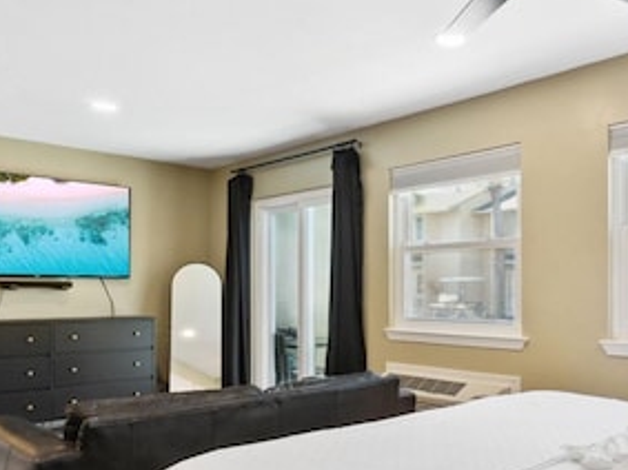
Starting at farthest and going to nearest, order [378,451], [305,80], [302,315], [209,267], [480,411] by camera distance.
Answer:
[209,267] > [302,315] > [305,80] > [480,411] > [378,451]

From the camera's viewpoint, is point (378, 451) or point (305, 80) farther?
point (305, 80)

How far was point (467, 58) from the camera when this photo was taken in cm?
333

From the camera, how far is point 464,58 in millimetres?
3330

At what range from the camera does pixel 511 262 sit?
3748 mm

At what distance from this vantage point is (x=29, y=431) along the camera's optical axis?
108 inches

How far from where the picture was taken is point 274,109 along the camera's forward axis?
4.53m

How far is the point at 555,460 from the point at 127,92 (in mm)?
3571

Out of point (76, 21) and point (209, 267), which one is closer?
point (76, 21)

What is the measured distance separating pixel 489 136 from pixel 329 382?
1.85 metres

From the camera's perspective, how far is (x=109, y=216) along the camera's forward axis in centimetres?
611

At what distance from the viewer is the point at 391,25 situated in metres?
3.02

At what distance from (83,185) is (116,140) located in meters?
0.57

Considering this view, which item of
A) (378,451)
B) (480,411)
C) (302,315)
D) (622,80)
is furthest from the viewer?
(302,315)

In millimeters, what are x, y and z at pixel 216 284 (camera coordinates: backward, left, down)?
(-6365, 871, 510)

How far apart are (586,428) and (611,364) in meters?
1.22

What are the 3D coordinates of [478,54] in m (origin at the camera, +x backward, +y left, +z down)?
(-3.25, -0.88, -0.94)

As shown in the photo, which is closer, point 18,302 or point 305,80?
point 305,80

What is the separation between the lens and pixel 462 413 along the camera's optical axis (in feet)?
7.37

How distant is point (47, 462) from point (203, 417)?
0.53 metres

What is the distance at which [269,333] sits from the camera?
19.7ft

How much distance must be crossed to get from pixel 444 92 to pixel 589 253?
1384 mm

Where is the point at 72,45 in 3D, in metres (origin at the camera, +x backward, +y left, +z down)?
(-3.62, 1.16, -0.94)
